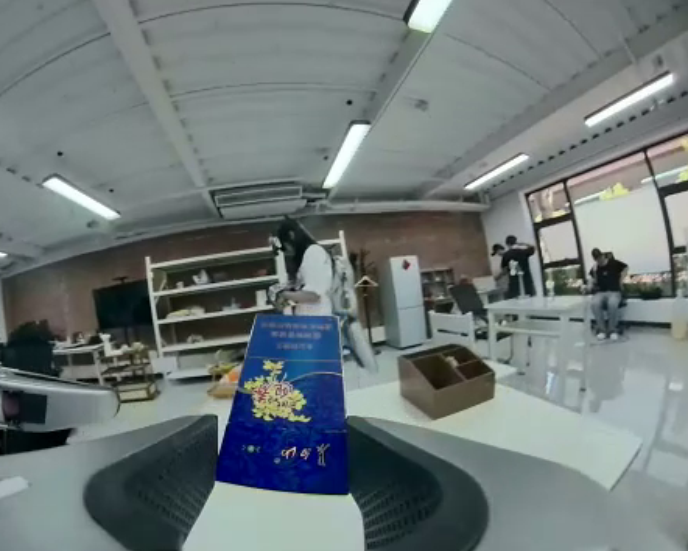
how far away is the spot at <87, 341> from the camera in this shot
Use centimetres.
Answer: Looks like 235.4 centimetres.
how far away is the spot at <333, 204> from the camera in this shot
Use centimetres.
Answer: Looks like 389.2 centimetres.
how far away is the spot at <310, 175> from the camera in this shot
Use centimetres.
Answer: Looks like 339.6 centimetres.
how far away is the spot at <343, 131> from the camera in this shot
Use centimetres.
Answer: Looks like 256.3 centimetres.
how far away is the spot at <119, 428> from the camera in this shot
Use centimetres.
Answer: Looks like 131.0 centimetres.
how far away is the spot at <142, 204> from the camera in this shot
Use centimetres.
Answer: Looks like 247.2 centimetres.
